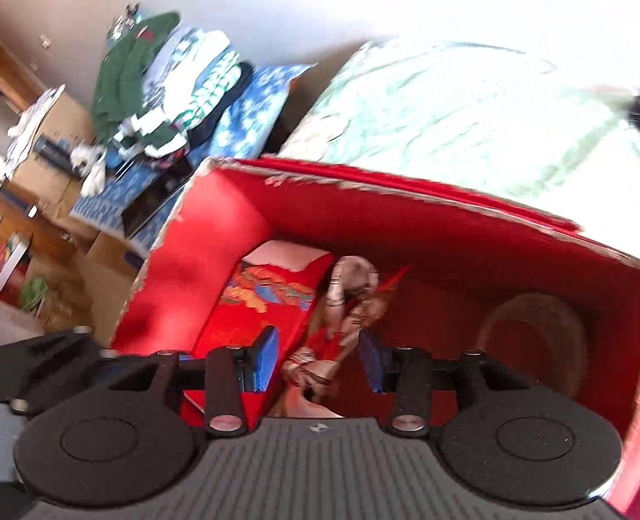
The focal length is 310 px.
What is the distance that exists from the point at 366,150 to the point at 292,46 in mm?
372

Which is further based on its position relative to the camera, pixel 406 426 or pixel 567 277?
pixel 567 277

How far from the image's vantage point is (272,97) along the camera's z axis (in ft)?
1.50

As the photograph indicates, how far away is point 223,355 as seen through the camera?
3.40 inches

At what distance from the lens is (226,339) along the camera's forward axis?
24.4 cm

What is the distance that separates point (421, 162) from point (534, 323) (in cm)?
19.5

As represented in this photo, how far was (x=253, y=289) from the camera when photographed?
9.99 inches

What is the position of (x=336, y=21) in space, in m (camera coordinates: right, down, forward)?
(0.028, -0.415, 0.421)

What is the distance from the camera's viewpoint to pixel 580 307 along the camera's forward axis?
0.15 m

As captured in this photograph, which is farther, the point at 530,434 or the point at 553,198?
the point at 553,198

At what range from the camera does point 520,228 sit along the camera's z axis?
0.416 feet

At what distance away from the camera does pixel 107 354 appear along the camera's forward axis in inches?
5.23

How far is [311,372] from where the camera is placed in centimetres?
19.7

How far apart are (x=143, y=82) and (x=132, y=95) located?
2.5cm

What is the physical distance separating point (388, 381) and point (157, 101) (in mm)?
482

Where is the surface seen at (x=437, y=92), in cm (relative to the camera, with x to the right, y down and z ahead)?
(15.1, -21.5, 33.6)

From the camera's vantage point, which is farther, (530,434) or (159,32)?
(159,32)
